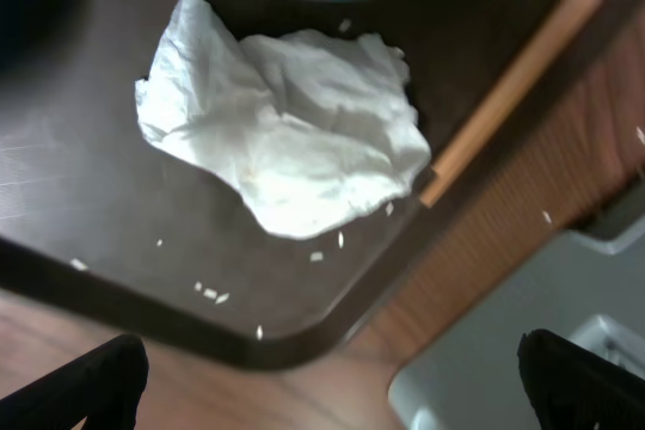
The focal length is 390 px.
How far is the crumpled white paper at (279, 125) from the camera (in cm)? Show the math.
True size ≈ 12.6 cm
Edges: (135, 97), (430, 156)
Apparent size = √((430 - 135)² + (156 - 97)²) = 301 px
Distance from the camera = focal length · true size / apparent size = 390 · 12.6 / 301 = 16.3 cm
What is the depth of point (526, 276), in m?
0.262
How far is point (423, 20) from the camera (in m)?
0.167
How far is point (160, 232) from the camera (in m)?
0.167
